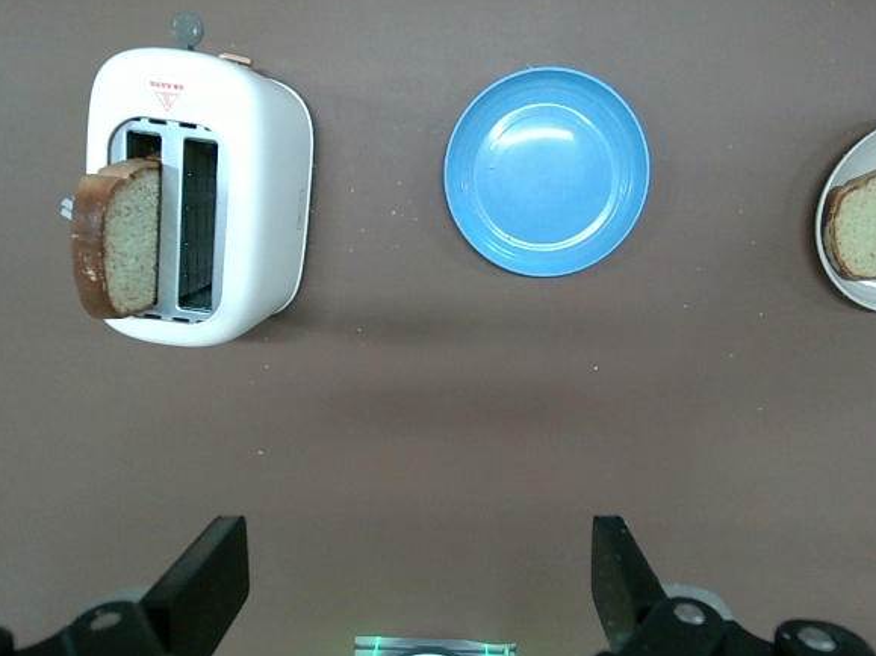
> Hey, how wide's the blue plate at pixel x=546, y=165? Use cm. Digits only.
19.6
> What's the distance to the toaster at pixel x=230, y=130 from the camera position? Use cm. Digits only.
42.2
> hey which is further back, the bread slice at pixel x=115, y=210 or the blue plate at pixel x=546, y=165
blue plate
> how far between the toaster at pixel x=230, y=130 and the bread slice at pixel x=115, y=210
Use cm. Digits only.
9.8
